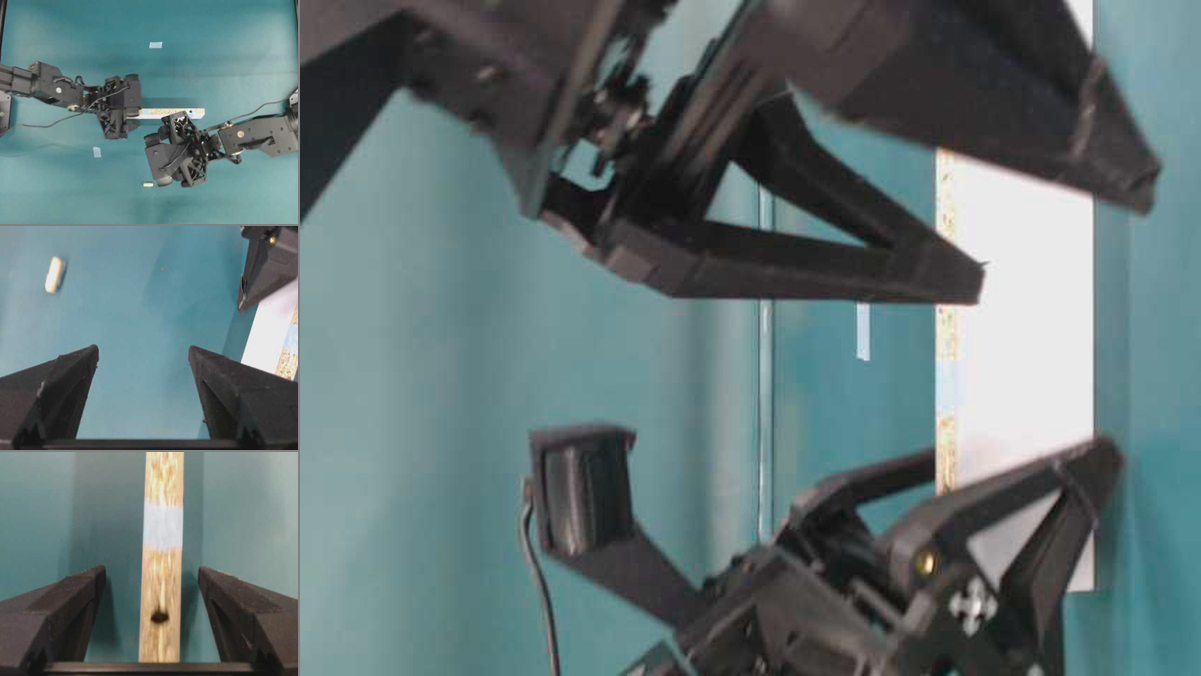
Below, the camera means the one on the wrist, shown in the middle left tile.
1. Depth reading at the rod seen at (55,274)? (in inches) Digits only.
8.5
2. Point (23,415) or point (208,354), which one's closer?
point (23,415)
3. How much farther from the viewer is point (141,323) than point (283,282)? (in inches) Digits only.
1.5
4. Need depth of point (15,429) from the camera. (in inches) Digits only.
3.1
